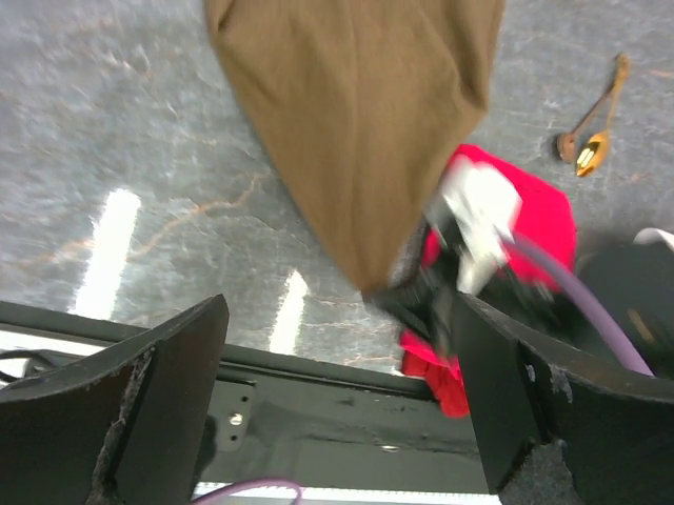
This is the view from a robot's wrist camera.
Point 189,391 has a depth from the camera of 11.2 cm.
From where the picture was taken, point 447,108 is about 48.2 cm away.
Point 356,167 appears at a camera distance of 44.4 cm.
From the lens, point 322,220 is about 43.7 cm away.
The actual distance between point 61,54 and point 189,391 is close to 36.9 cm.
The scene depth at point 522,149 is 54.7 cm.
The range from the camera to point 61,54 is 34.6 cm.
Along the camera's viewing axis, point 585,91 is 58.5 cm out.
